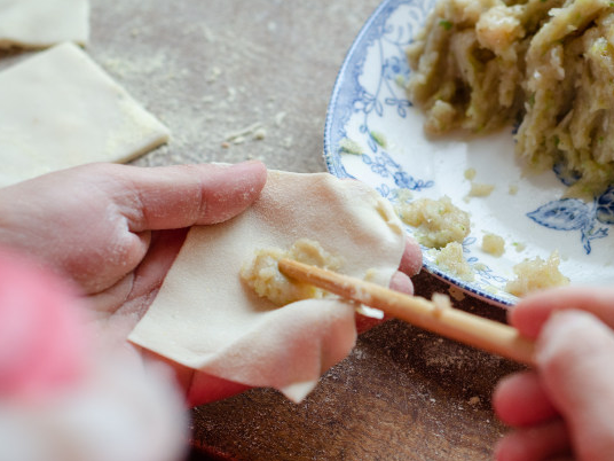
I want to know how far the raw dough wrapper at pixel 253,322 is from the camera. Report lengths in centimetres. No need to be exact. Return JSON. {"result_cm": 31}
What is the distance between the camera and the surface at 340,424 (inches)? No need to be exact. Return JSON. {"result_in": 13}
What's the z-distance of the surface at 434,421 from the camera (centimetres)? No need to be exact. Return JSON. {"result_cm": 34}
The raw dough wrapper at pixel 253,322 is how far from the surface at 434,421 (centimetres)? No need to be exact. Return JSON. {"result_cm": 7}
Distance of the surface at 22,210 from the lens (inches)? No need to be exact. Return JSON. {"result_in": 12}
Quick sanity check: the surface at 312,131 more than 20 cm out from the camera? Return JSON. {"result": true}
